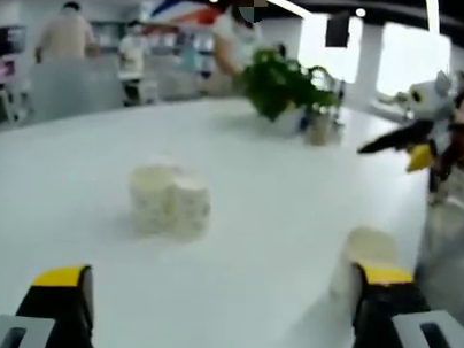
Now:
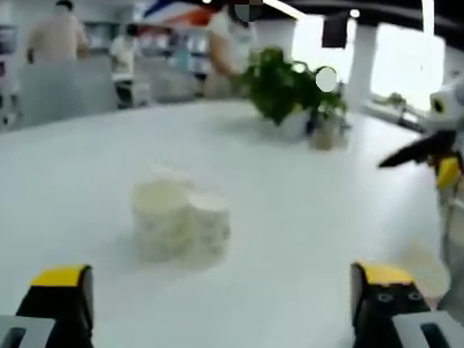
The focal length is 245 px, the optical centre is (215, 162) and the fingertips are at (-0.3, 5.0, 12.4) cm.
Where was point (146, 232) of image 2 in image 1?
[140, 209]
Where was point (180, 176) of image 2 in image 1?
[172, 162]
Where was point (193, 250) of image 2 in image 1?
[179, 225]
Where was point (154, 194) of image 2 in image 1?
[147, 176]
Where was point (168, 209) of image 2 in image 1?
[158, 188]
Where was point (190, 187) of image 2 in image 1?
[177, 171]
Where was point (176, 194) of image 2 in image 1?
[164, 176]
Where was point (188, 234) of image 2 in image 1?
[174, 211]
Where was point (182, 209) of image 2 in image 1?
[168, 188]
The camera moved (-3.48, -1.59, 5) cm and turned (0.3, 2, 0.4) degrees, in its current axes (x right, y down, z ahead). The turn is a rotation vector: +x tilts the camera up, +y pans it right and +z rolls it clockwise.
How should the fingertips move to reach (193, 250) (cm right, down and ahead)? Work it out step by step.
In image 1: (179, 225)
Lens distortion: too large to triangulate
Depth by eye ≈ 29.0 cm
Right of the camera ≈ -2.8 cm
Down from the camera ≈ 11.0 cm
Offset = (right, down, depth) - fingertips = (-2.8, 11.0, 29.0) - (-0.3, 5.0, 12.4) = (-2.5, 6.0, 16.6) cm
Between the fingers? no
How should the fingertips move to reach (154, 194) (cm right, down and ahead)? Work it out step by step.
In image 1: (147, 176)
Lens distortion: small
With the camera's turn undone = (147, 176) rotated by (-0.3, -2, -0.4) degrees = (138, 178)
Disparity in x = 138 - 154 = -16 px
Pixels from centre = 138 - 215 = -77 px
Depth = (focal length × move right - pixels from centre × move ahead) / disparity = (245 × (-3.48) - (-77) × 5) / (-16) = (-852.6 - (-385)) / (-16) = -467.6 / (-16) = 29.2 cm
Right of the camera ≈ -7.5 cm
Down from the camera ≈ 3.9 cm
Offset = (right, down, depth) - fingertips = (-7.5, 3.9, 29.2) - (-0.3, 5.0, 12.4) = (-7.2, -1.1, 16.8) cm
Between the fingers? no
